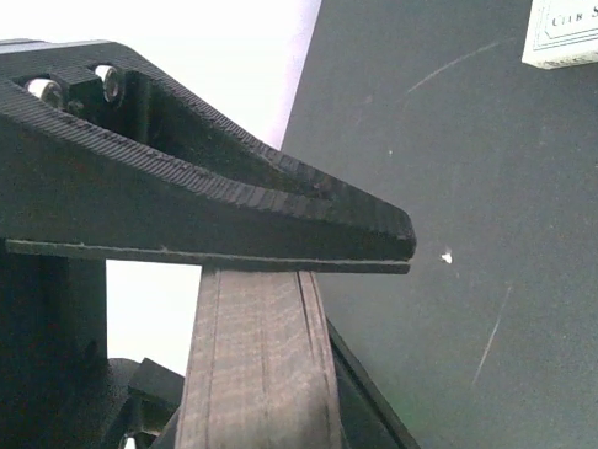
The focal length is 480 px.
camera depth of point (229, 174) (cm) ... 9.2
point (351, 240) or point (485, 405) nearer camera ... point (351, 240)
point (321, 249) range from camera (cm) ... 7.4
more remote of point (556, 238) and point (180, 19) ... point (180, 19)
